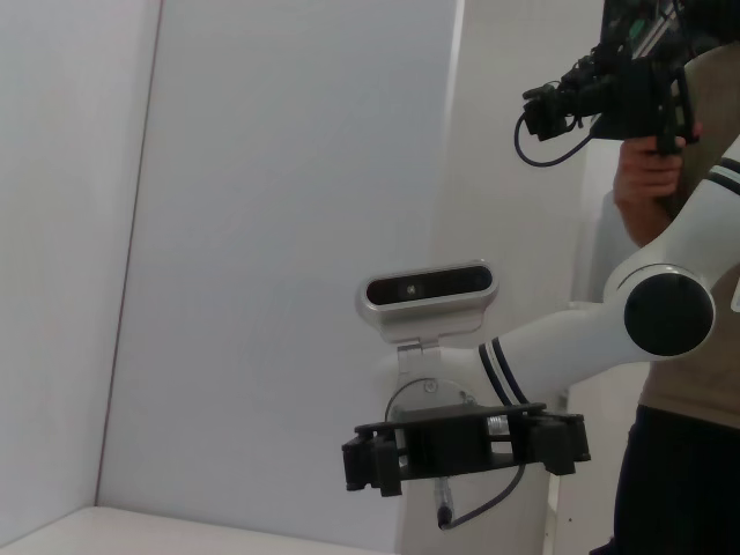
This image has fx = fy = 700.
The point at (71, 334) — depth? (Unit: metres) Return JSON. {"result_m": 0.823}
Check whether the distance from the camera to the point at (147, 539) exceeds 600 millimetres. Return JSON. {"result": true}
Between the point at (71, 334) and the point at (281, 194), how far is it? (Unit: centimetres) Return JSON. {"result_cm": 30.7}
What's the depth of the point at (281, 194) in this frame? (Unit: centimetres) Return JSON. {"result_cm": 92.0}
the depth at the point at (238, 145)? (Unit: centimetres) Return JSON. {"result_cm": 93.0}
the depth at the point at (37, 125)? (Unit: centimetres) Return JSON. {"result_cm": 72.1}
